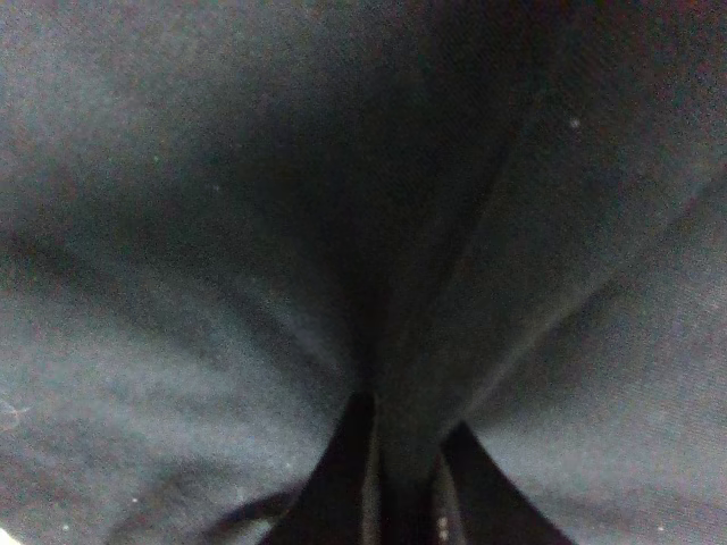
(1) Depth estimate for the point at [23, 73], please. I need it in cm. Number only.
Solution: 11.1
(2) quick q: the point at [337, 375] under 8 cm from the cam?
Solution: no
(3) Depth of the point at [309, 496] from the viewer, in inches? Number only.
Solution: 3.5
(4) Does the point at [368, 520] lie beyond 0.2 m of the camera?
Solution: no
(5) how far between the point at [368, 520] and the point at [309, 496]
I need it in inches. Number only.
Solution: 0.4
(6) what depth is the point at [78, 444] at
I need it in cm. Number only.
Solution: 14.4
